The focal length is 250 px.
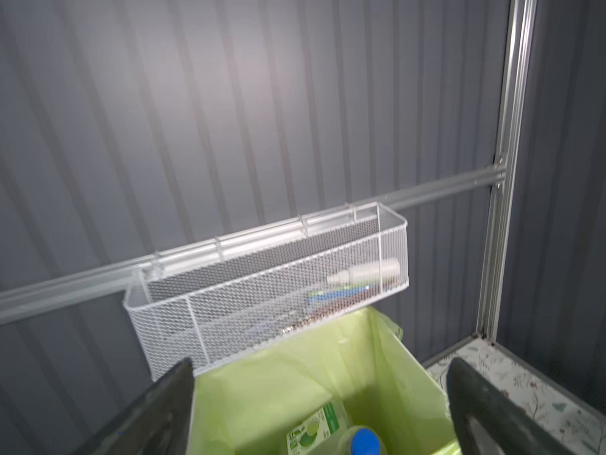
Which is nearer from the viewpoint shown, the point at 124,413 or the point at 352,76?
the point at 124,413

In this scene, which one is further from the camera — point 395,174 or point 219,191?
point 395,174

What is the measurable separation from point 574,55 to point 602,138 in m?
0.15

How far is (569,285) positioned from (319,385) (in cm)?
58.7

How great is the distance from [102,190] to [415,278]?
611 millimetres

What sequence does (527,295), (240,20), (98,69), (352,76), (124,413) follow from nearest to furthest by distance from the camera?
(124,413) < (98,69) < (240,20) < (352,76) < (527,295)

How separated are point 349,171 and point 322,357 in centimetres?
30.4

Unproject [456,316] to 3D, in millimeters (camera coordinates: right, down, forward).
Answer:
(441, 237, 701)

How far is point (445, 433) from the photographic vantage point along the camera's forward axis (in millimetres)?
272

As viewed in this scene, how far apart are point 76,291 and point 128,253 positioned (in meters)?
0.07

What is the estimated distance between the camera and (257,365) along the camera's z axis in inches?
15.38

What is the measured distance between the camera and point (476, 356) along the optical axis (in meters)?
0.66

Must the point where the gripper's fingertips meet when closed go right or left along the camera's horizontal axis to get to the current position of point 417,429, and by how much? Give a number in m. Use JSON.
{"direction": "right", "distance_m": 0.146}

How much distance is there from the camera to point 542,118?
1.672 feet

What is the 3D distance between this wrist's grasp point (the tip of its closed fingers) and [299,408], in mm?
418

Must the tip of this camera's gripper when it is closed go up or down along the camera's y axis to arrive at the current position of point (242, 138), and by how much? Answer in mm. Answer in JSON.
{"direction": "up", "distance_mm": 174}

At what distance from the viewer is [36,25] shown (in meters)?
0.29

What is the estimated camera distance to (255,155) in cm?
40.1

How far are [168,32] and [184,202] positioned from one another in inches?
7.91

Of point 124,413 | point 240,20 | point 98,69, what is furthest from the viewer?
point 240,20

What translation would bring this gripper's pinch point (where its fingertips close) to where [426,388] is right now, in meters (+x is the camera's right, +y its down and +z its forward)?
(0.145, 0.132, 0.207)

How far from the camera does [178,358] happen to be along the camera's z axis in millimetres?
312

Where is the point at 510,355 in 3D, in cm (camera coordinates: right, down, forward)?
(59.7, 34.3, 69.4)

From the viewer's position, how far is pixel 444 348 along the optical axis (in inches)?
28.27

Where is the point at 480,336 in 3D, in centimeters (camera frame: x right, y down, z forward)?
(53.5, 30.6, 73.3)

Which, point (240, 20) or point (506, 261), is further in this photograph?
point (506, 261)

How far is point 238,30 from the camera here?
0.35m
